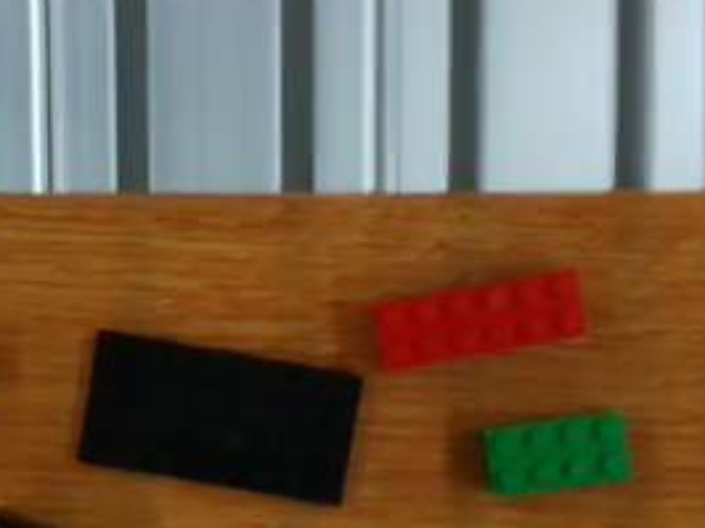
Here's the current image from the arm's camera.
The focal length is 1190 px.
If the black block @ x=223, y=417 tows the green Lego block @ x=557, y=455 behind it, which way is the pair heading in the image, left or right? Format: JSON
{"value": "left"}
Which half, bottom or top, does the black block @ x=223, y=417 occupy after the frame is given a three-quarter turn anticlockwise? Format: JSON
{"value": "top"}
Rotating the image by a full turn, which half holds the red block @ x=523, y=311, left or right? Format: JSON
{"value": "right"}
Imagine arms parked at each side of the frame. Which arm, right or left, would need to stretch less to reach the green Lego block @ x=557, y=455? Format: JSON
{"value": "right"}
Suppose a gap were cut just big enough for the green Lego block @ x=557, y=455 to drop through. Could the black block @ x=223, y=417 be dropped through it? Format: JSON
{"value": "no"}
If the length of the black block @ x=223, y=417 is found by multiplying the length of the green Lego block @ x=557, y=455 by some factor, would a factor bigger than 1 be wrong? Format: JSON
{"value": "no"}
